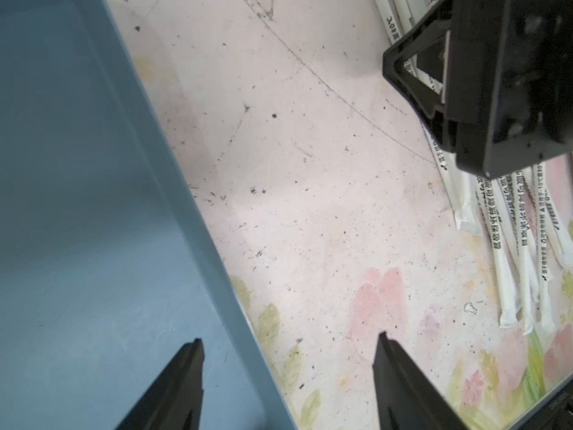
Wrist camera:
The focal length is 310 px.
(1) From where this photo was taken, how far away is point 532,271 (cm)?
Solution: It's about 29.0 centimeters away.
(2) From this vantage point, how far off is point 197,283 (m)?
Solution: Maybe 0.169 meters.
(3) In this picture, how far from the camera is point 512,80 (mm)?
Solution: I'd say 107 millimeters.
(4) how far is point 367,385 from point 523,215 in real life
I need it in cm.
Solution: roughly 19.6 centimeters
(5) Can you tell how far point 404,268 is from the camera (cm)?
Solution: 22.8 centimeters, roughly.
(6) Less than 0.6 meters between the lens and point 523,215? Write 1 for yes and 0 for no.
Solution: 1
